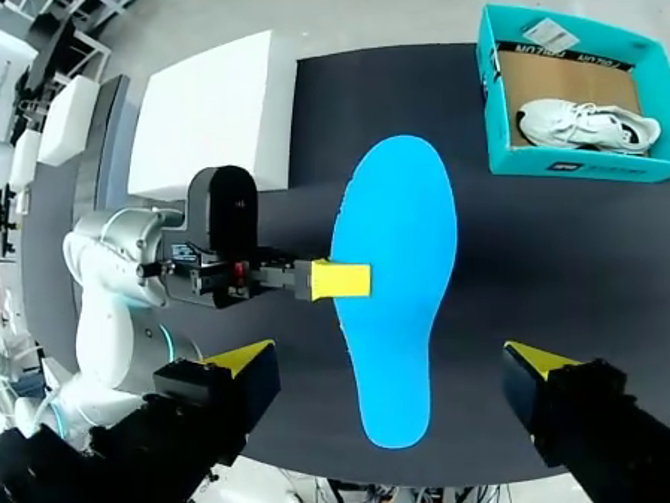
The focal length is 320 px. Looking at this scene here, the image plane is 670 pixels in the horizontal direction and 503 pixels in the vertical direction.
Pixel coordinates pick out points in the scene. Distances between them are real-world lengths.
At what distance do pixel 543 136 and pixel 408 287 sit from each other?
44.0cm

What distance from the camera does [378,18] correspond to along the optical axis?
1353 mm

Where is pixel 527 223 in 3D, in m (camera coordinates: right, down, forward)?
(0.348, -0.049, 0.492)

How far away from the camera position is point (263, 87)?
19.52 inches

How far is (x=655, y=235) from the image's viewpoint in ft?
1.291

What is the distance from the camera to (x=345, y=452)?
1.975ft

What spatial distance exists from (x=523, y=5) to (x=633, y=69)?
1263mm

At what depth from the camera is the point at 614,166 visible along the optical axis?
351mm

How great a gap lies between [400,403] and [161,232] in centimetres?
24.0

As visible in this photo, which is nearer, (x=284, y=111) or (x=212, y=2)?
(x=284, y=111)

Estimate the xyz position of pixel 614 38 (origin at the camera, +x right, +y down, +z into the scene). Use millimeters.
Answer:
(518, -418, 312)

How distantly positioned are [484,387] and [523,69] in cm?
65.0

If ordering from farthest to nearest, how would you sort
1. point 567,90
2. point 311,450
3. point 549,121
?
1. point 311,450
2. point 567,90
3. point 549,121

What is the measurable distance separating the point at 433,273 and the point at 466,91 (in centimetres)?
49.3

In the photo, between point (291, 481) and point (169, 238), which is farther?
point (291, 481)

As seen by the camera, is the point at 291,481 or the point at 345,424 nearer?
the point at 345,424

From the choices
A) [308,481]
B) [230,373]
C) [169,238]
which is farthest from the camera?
[308,481]

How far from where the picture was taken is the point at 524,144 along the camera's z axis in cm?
47.4

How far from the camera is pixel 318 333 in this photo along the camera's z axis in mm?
615

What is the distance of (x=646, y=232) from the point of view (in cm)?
40.3

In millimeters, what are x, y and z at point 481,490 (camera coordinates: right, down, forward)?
(504, 946, 856)

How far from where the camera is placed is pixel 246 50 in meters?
0.511

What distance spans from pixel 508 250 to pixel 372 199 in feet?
1.330
